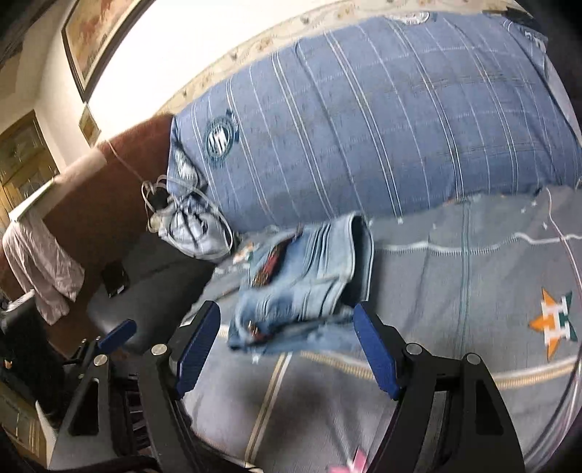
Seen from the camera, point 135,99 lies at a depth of 0.854 meters.
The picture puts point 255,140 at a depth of 0.536 meters.
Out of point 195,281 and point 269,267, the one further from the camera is point 195,281.
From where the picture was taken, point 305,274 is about 0.295 meters away.
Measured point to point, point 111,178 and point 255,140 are 0.521 meters apart.
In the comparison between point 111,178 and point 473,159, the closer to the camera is point 473,159.
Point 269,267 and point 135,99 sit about 1.335 meters from each other.
